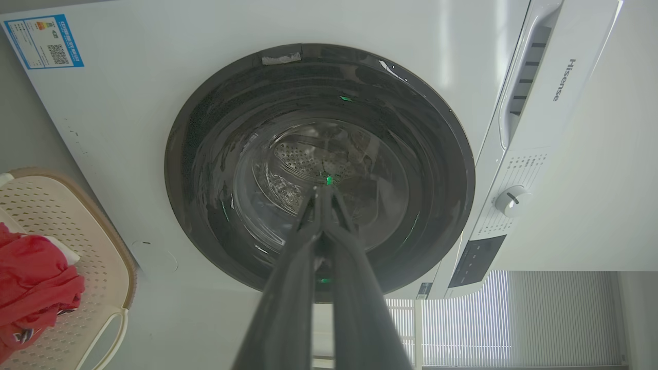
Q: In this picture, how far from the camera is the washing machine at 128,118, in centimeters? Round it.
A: 42 cm
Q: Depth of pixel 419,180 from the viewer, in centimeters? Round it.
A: 41 cm
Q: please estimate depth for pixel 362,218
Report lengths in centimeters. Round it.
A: 52 cm
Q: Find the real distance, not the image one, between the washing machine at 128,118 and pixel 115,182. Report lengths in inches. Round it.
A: 6 in
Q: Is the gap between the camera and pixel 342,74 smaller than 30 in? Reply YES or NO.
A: YES
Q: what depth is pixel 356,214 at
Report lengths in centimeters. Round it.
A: 52 cm
